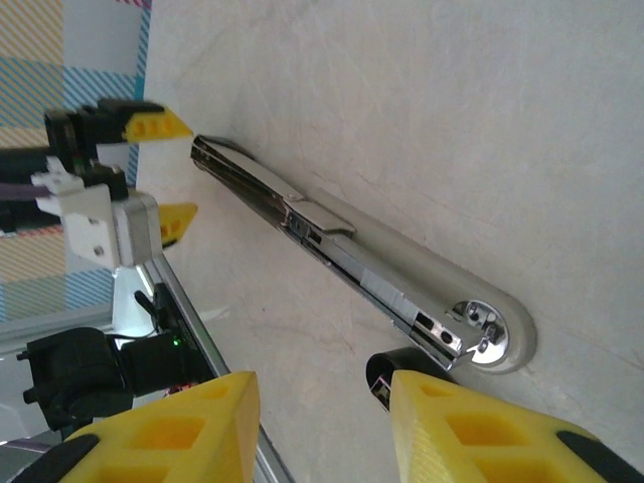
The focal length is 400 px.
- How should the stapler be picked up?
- Grip it across the middle of its long body, keeping its hinged parts from swinging.
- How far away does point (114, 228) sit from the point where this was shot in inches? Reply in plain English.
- It's roughly 9.1 inches from the lens.
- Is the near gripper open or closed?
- The near gripper is open, with a gap between its yellow fingers.
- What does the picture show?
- An opened-out stapler lies on a pale surface between yellow gripper fingers in the foreground and a second yellow-tipped gripper at the left, with checked fabric-like material behind it.
